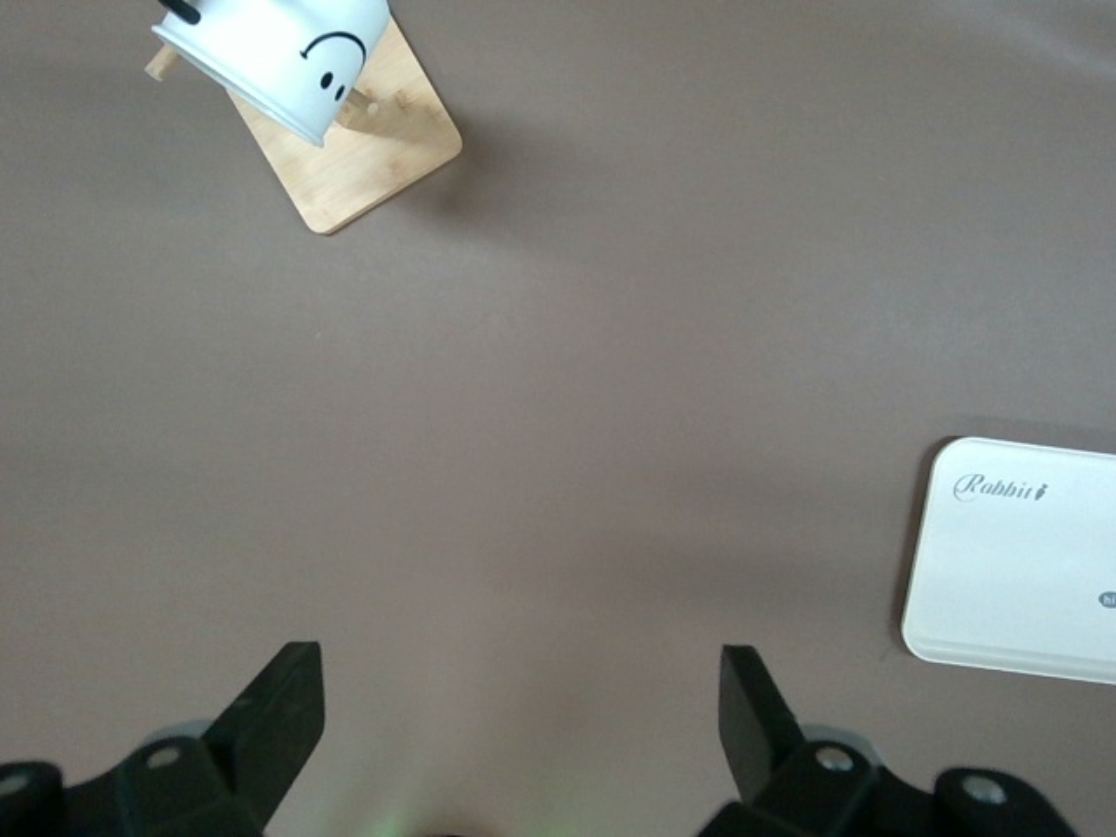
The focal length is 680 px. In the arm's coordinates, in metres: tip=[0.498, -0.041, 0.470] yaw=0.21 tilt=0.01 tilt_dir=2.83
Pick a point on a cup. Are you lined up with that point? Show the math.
Cup: at (292, 56)
Spot straight below the gripper: (560, 451)
Error right in the image: about -0.127 m
Error up in the image: about 0.236 m
Image right, in the arm's axes = (cos(yaw), sin(yaw)) = (cos(0.21), sin(0.21)) = (0.978, 0.208)
Image up, in the arm's axes = (-sin(yaw), cos(yaw)) = (-0.208, 0.978)
Move = error right * image right + error up * image up = -0.127 * (0.978, 0.208) + 0.236 * (-0.208, 0.978) = (-0.173, 0.204) m
Target = tip + move = (0.498, -0.041) + (-0.173, 0.204) = (0.325, 0.163) m
Distance to move = sqrt((-0.173)^2 + 0.204^2) = 0.267 m
Lined up (within 0.02 m)? 0.267 >= 0.02, so no
